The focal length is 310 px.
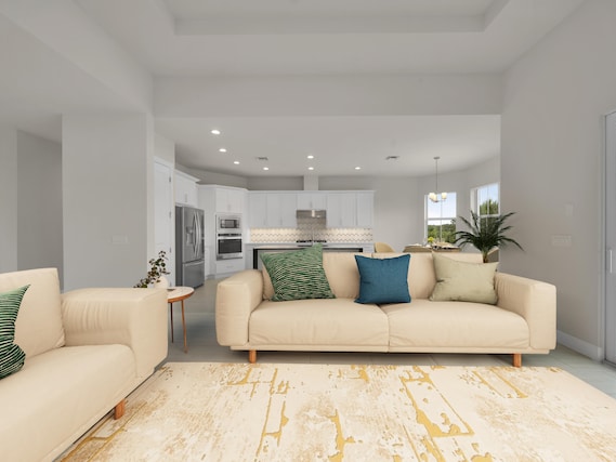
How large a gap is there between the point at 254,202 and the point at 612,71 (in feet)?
22.2

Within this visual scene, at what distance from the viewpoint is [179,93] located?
383cm

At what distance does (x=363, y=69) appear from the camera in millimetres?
3615

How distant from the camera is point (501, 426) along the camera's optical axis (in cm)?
159

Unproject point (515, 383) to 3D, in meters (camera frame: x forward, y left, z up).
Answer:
(2.04, -1.38, -1.01)

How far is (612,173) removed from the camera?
241 centimetres

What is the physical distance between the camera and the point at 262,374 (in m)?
2.18

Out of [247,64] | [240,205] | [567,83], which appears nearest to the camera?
[567,83]

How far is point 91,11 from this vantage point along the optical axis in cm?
269

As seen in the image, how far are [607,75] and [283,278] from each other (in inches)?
122

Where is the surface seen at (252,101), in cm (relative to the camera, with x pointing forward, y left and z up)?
(381, 68, 160)

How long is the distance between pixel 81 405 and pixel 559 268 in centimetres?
369

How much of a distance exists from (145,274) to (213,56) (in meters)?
2.59

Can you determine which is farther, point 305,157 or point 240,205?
point 240,205

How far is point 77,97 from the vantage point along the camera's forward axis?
10.6ft

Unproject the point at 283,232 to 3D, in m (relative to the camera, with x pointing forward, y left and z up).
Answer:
(8.28, 0.66, -0.03)

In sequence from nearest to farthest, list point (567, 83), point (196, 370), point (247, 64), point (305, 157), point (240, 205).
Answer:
point (196, 370) < point (567, 83) < point (247, 64) < point (305, 157) < point (240, 205)

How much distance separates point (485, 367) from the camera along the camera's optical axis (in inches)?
89.7

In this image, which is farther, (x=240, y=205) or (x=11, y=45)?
(x=240, y=205)

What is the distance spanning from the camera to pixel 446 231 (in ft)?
25.8

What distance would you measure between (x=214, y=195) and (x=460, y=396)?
20.3 ft

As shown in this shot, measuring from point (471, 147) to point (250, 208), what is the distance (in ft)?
16.9

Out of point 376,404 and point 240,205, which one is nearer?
point 376,404
